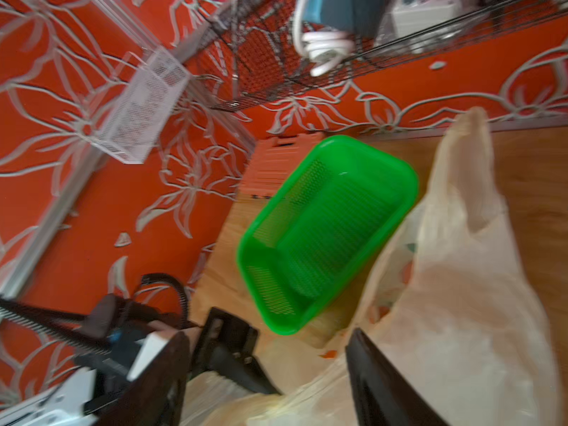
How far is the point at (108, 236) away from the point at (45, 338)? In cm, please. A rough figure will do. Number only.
26
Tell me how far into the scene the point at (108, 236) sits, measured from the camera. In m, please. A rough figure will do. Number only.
0.63
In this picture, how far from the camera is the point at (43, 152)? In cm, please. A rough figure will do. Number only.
52
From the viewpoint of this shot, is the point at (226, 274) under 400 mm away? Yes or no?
No.
